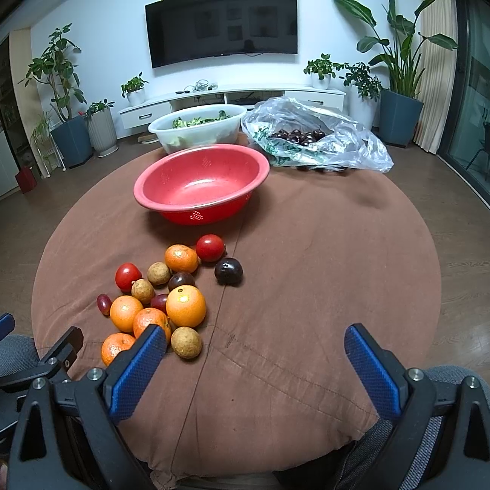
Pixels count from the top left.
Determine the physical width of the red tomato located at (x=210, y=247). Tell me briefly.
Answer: Maybe 32 millimetres.
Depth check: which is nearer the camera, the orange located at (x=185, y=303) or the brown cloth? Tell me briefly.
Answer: The orange.
